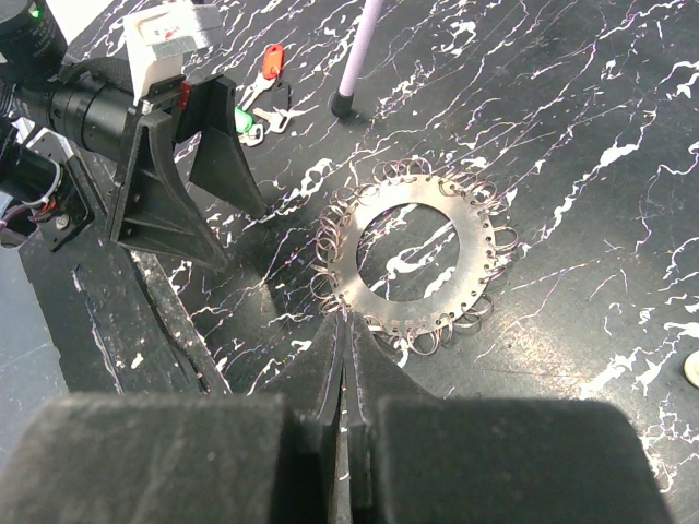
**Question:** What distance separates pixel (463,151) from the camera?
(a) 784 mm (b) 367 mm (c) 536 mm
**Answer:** (b) 367 mm

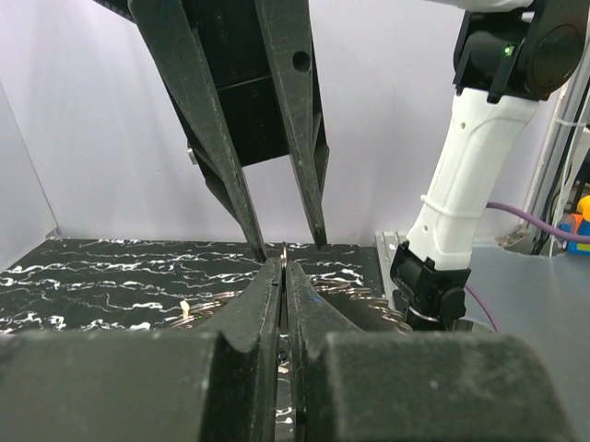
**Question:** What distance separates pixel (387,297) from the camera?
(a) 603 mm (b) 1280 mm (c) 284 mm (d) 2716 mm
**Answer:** (a) 603 mm

